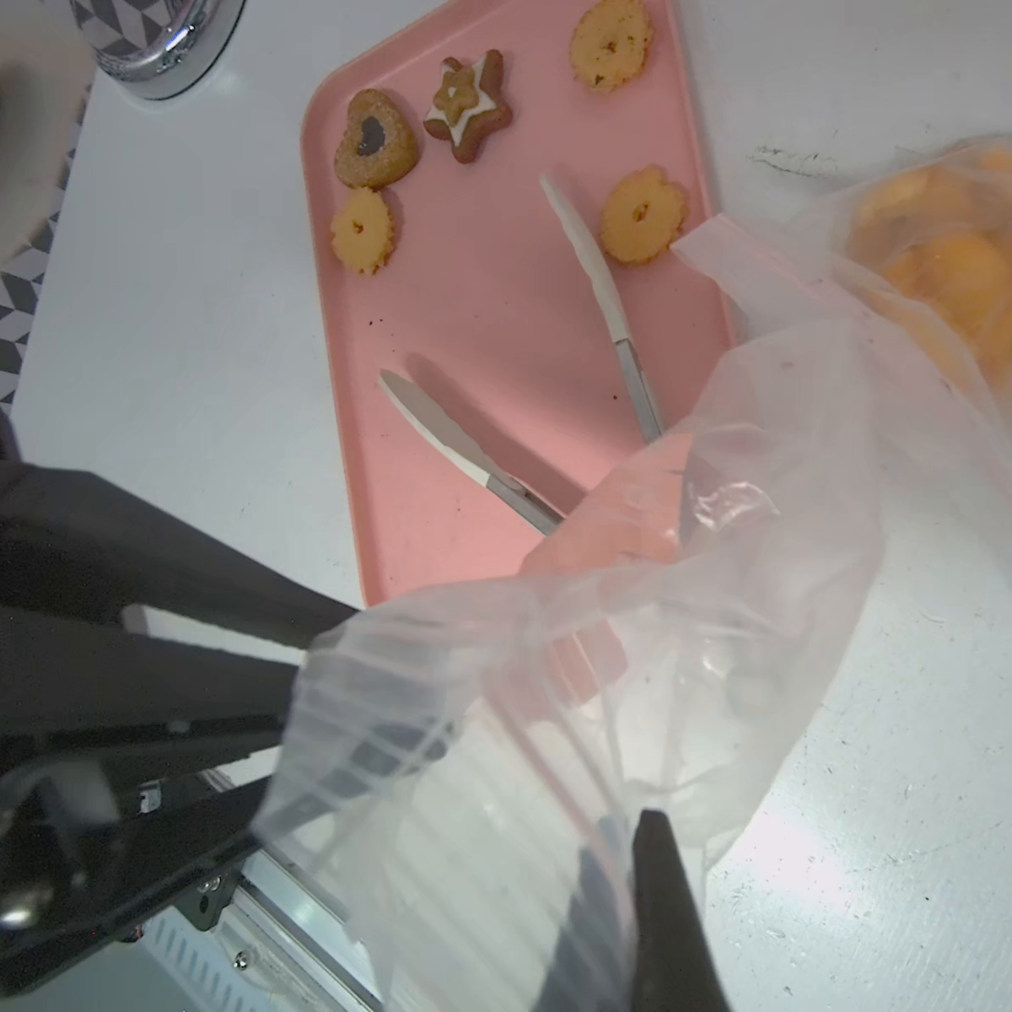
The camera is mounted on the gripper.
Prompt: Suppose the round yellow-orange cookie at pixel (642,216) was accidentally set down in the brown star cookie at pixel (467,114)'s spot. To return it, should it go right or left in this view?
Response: right

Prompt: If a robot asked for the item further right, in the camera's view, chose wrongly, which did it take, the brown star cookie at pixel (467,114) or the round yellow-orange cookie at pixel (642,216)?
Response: the brown star cookie

